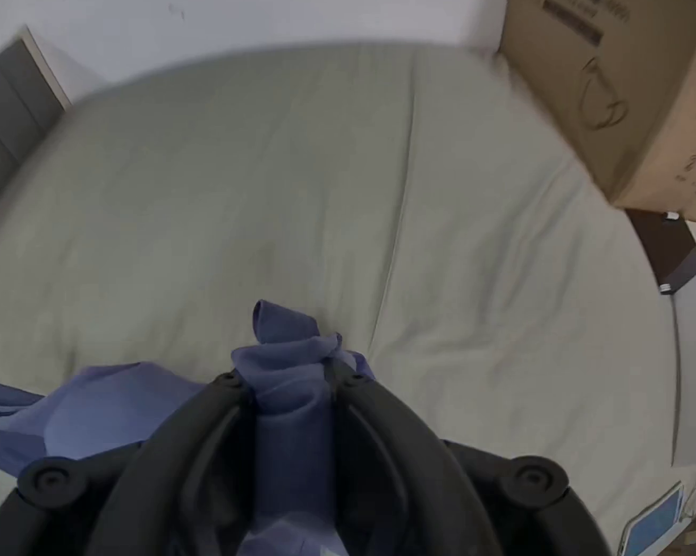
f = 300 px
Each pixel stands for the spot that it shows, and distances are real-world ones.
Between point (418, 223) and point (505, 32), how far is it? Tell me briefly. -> About 74.8 cm apart.
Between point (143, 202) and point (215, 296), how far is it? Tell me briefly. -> About 22.7 cm apart.
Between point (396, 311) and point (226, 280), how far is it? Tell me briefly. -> About 19.4 cm apart.
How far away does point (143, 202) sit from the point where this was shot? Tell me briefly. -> That's 38.6 cm.
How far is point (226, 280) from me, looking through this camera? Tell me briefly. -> Somewhere near 33.0 cm.
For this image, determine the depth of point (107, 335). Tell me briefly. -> Roughly 29.2 cm.
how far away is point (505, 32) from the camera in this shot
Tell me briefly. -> Approximately 59.2 cm.
